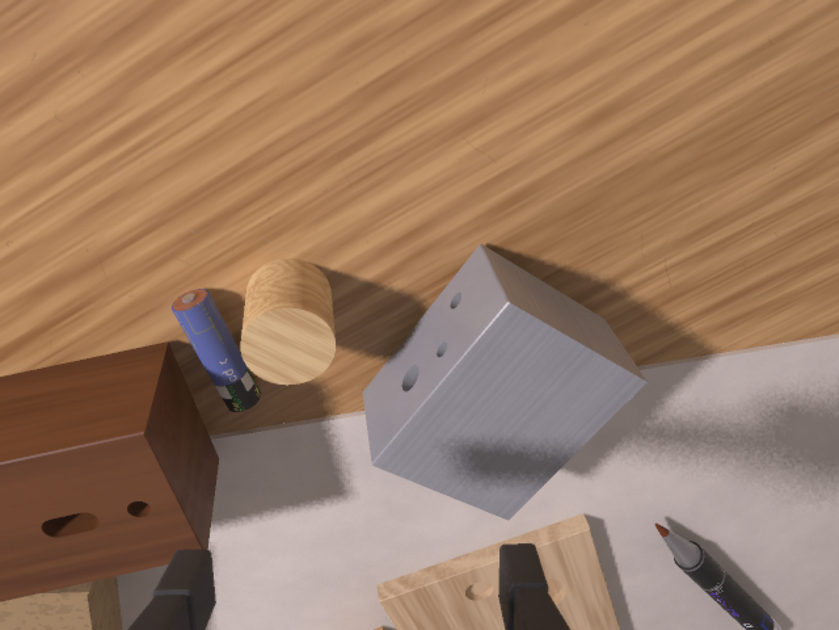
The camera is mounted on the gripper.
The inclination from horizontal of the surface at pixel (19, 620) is 0°.
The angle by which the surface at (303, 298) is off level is 90°.
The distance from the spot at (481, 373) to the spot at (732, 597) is 251 millimeters.
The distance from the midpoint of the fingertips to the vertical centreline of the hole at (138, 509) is 81 millimeters.
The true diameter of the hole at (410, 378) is 11 millimeters.
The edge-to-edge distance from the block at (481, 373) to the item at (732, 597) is 106 millimeters.
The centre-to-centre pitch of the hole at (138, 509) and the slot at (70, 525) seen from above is 24 millimeters.
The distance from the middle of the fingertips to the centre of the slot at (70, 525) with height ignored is 104 millimeters.
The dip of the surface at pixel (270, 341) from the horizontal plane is 0°.
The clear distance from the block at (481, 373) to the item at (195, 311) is 41 millimeters.
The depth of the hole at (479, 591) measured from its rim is 4 millimeters.
